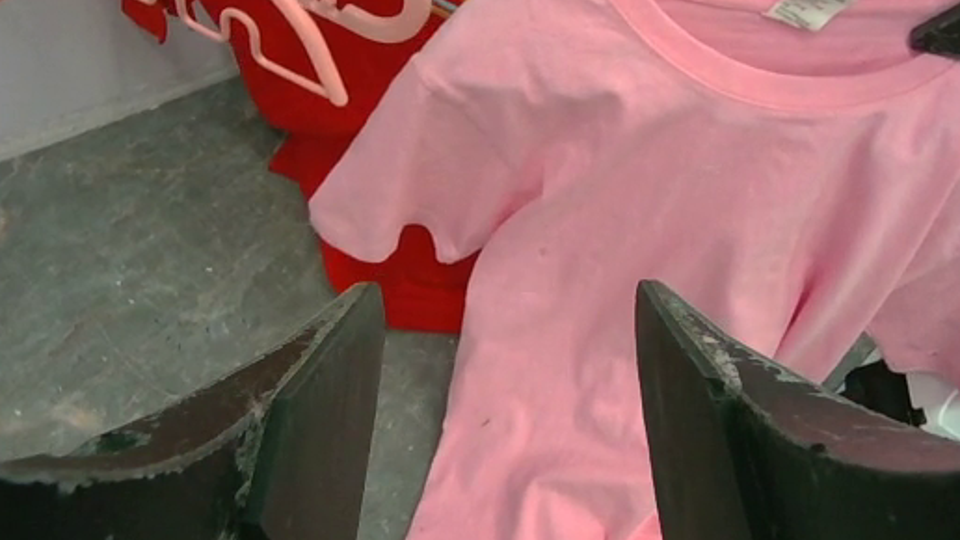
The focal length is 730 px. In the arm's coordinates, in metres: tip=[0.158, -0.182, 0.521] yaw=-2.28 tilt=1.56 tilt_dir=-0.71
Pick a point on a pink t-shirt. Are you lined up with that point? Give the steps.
Pink t-shirt: at (609, 127)
Spot straight below the gripper: below the picture
Error right in the picture ≈ 0.090 m
Error up in the picture ≈ 0.225 m
Picture right, in the arm's axes = (cos(yaw), sin(yaw)) = (cos(-2.28), sin(-2.28)) = (-0.651, -0.759)
Picture up, in the arm's axes = (-sin(yaw), cos(yaw)) = (0.759, -0.651)
Move = error right * picture right + error up * picture up = 0.090 * (-0.651, -0.759) + 0.225 * (0.759, -0.651) = (0.112, -0.215) m
New position = tip + move = (0.158, -0.182) + (0.112, -0.215) = (0.270, -0.397) m
Distance to move = sqrt(0.112^2 + (-0.215)^2) = 0.242 m
Lined up (within 0.02 m)? 0.242 >= 0.02, so no
